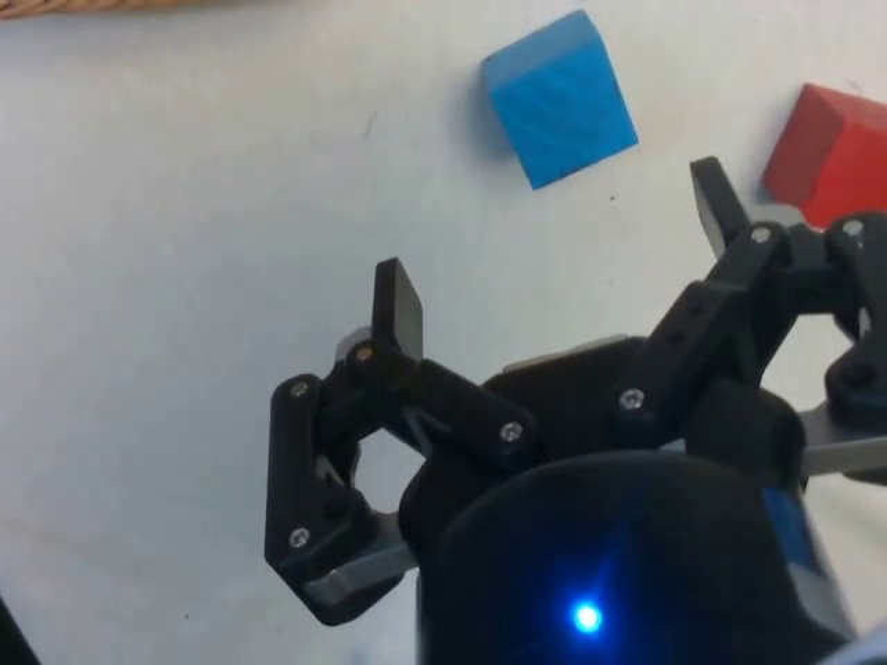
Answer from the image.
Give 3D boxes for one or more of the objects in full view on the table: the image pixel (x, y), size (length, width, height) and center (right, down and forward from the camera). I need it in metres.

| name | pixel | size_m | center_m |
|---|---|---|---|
| blue cube | [555, 92] | [0.050, 0.048, 0.053] | [0.049, -0.104, 0.369] |

